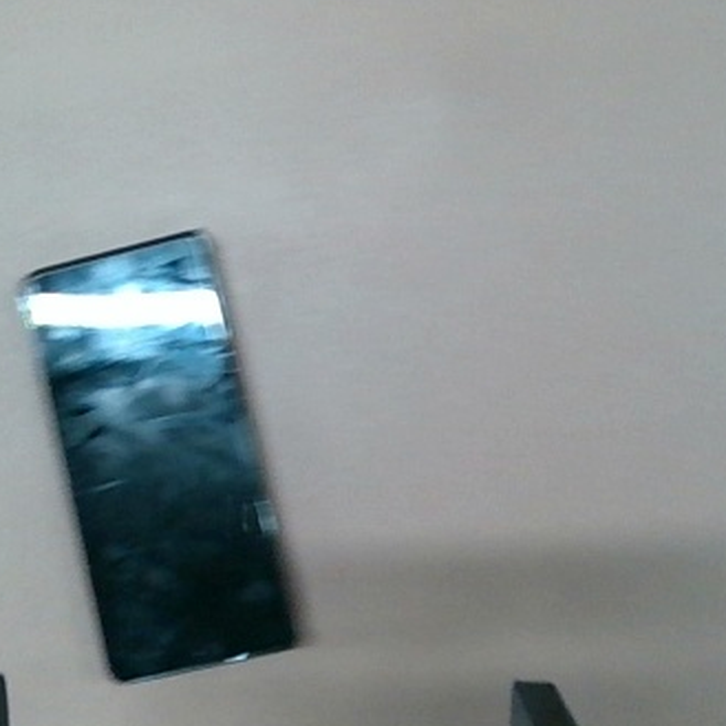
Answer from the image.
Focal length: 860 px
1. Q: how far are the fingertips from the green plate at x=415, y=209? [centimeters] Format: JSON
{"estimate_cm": null}
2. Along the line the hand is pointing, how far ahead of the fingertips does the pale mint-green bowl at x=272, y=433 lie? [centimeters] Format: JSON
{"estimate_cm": null}
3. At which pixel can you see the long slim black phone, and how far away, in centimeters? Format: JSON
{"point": [166, 455], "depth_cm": 32.1}
